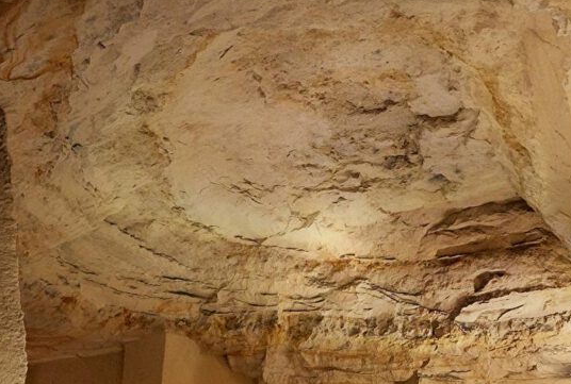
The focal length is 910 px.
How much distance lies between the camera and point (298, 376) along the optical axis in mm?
7981

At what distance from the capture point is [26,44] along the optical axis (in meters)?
3.75

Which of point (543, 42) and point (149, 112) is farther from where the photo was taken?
point (149, 112)

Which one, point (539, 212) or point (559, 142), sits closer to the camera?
point (559, 142)

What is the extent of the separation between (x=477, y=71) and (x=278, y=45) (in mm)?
1077

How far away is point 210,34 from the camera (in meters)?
4.46

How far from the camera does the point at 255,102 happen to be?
5361mm

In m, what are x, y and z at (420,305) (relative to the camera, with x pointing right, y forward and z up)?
(1.15, 7.72, -0.97)

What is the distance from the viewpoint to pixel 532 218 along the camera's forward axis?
21.7 ft

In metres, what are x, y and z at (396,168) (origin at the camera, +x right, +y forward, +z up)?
(0.75, 6.12, 0.16)

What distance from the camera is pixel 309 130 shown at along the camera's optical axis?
225 inches

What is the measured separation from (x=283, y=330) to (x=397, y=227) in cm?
151

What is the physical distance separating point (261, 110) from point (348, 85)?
562 millimetres

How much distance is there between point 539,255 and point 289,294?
2.04m

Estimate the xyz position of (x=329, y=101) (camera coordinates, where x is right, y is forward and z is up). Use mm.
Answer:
(266, 5408, 537)

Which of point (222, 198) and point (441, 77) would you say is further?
point (222, 198)

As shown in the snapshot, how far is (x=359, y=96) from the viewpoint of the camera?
5.35 m

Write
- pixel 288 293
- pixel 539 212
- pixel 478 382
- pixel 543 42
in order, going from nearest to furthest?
pixel 543 42, pixel 539 212, pixel 288 293, pixel 478 382

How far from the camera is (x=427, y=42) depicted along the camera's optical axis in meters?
4.69

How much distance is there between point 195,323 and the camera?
7540 millimetres

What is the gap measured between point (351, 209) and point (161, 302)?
1.78 meters

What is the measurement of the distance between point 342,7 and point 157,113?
1.35m

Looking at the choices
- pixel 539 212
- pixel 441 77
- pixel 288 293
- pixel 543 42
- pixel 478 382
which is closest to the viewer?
pixel 543 42
